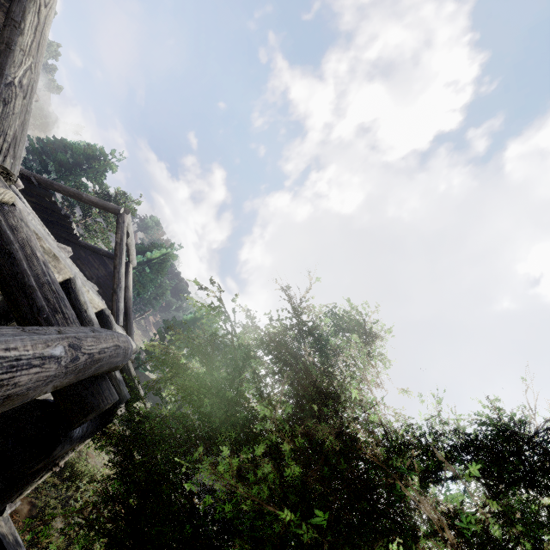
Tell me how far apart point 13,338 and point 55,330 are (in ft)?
1.60

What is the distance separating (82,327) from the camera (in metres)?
2.18

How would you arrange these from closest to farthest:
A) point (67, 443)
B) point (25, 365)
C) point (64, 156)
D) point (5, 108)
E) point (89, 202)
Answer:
1. point (25, 365)
2. point (67, 443)
3. point (5, 108)
4. point (89, 202)
5. point (64, 156)

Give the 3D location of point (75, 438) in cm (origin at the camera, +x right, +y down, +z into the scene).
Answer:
(-225, 184, 310)

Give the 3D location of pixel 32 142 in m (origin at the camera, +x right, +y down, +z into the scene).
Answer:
(-20.80, -11.38, 23.56)

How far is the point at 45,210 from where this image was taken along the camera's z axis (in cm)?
1393

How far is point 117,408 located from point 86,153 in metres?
30.2

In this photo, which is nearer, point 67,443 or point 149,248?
point 67,443

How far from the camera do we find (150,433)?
4910 mm

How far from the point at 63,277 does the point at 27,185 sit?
1069 centimetres

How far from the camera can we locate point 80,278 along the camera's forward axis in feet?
17.5

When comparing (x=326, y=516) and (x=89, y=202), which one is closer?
(x=326, y=516)

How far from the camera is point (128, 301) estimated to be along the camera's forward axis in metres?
15.6

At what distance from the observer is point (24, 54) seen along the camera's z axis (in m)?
3.46

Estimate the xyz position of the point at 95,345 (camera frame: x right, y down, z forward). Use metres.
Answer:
(-1.36, 0.54, 2.09)

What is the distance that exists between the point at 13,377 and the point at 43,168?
32139 millimetres

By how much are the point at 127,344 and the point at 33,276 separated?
112 centimetres

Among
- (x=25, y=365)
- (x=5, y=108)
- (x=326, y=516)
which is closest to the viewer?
(x=326, y=516)

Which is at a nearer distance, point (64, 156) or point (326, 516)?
point (326, 516)

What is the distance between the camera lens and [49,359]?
58.8 inches

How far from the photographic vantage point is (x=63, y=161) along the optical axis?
25.5m

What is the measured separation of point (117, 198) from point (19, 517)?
20.2 m

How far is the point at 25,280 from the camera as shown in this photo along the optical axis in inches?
105
